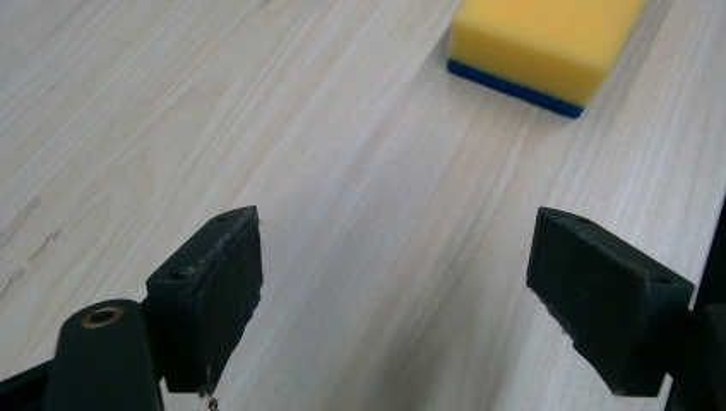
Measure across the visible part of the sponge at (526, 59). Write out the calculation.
Actual size ≈ 7.0 cm
Opposite edges: (449, 59), (617, 59)
Size in the image = 617 − 449 = 168 px
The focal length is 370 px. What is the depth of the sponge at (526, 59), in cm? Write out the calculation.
Distance from the camera = focal length × actual size ÷ size in the image = 370 × 7.0 ÷ 168 = 15.4 cm
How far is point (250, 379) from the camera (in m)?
0.150
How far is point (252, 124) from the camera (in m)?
0.198
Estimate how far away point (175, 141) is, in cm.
20.0
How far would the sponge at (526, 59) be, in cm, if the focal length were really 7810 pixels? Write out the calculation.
Distance from the camera = focal length × actual size ÷ size in the image = 7810 × 7.0 ÷ 168 = 325.4 cm
